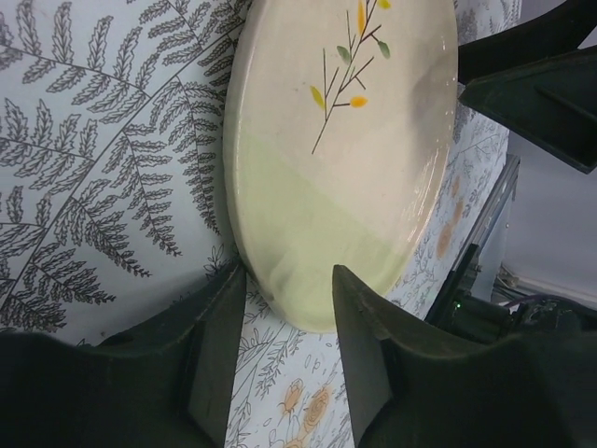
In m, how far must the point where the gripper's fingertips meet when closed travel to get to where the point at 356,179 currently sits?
0.07

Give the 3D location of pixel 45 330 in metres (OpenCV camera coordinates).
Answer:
(-0.068, 0.028, 0.100)

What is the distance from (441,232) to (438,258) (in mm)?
31

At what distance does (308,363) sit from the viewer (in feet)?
0.71

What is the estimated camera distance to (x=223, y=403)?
0.10 meters

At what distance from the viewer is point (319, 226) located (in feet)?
0.60

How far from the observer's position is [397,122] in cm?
21.6

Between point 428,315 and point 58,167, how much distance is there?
39.7cm

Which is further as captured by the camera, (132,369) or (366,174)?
(366,174)

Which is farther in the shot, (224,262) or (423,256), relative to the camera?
(423,256)

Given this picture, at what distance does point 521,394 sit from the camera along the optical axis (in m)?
0.03

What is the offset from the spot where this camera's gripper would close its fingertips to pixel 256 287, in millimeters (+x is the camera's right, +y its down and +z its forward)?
(-13, 7, 5)

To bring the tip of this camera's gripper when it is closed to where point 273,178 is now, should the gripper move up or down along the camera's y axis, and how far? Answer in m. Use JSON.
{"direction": "up", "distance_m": 0.038}

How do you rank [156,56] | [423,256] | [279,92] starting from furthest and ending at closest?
[423,256] → [279,92] → [156,56]

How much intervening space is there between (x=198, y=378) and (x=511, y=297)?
0.78 meters

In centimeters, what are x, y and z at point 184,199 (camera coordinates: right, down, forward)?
(-3.6, -1.0, 12.4)

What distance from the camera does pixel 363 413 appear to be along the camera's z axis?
78 mm

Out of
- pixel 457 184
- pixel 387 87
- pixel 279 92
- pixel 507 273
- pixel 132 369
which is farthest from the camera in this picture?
pixel 507 273

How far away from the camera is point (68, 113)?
0.301 feet

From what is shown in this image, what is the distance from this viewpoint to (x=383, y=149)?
21.1 centimetres

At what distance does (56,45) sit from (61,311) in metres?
0.07

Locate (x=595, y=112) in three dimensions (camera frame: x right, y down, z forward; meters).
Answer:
(0.161, -0.061, 0.191)

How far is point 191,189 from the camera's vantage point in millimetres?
125

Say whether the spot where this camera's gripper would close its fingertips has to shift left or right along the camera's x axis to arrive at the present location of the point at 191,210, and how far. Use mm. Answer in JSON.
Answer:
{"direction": "left", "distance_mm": 33}

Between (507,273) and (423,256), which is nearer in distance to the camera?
(423,256)

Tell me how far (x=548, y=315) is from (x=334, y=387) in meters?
0.27
